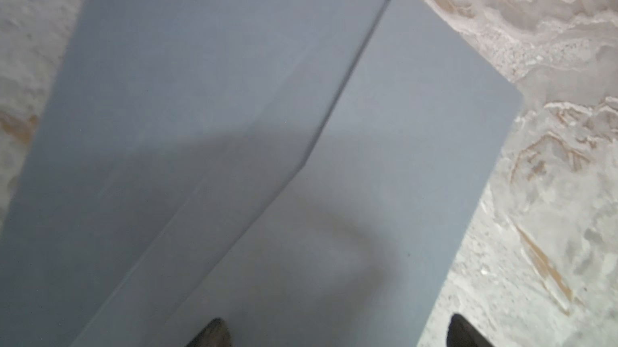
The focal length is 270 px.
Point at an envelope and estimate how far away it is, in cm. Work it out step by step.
Location: (276, 121)
Edges: (41, 122), (447, 270)
Size in pixels = sqrt((447 - 41)^2 + (270 - 122)^2) = 432 px
Real size ≈ 16.6 cm
Distance from the camera = focal length * real size / size in pixels = 270 * 16.6 / 432 = 10.4 cm
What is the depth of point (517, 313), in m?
0.133
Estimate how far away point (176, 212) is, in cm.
9.8
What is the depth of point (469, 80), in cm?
14.7
